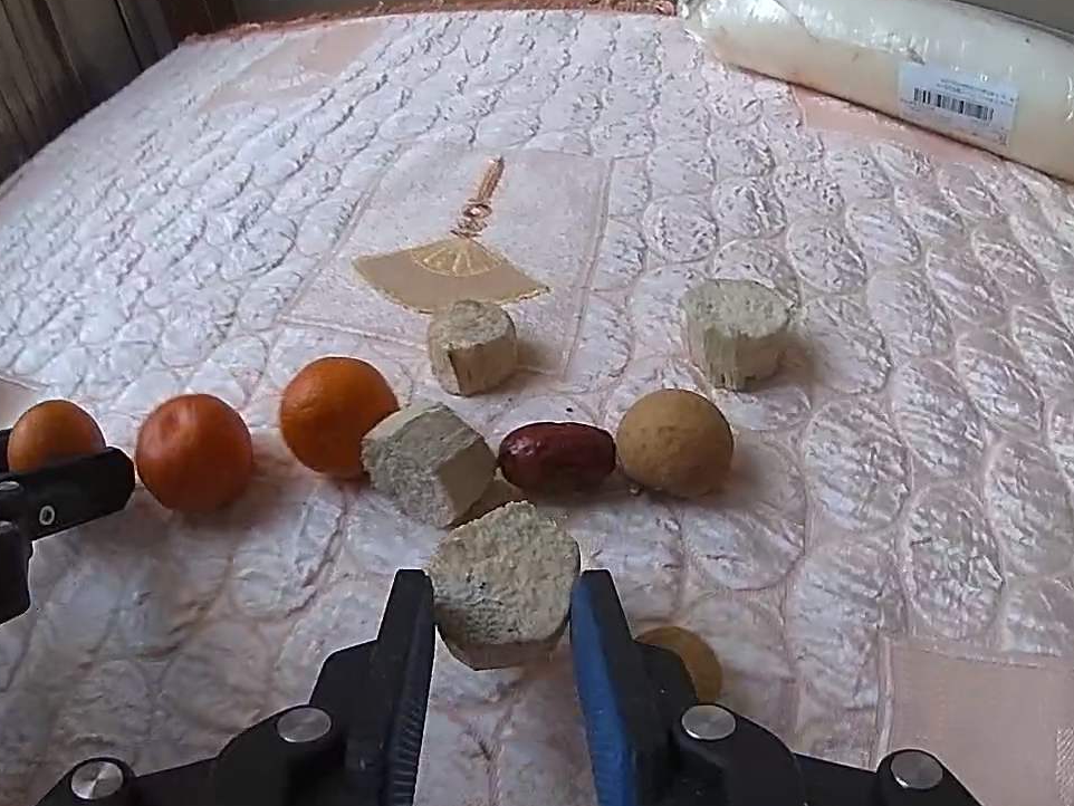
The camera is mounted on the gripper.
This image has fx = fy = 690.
I need to know which is nearer the camera, the pale rough chunk near (505, 571) or the white radish.
=> pale rough chunk
Could a parallel gripper set to 4 centimetres close around the small tan fruit near (672, 439)?
=> yes
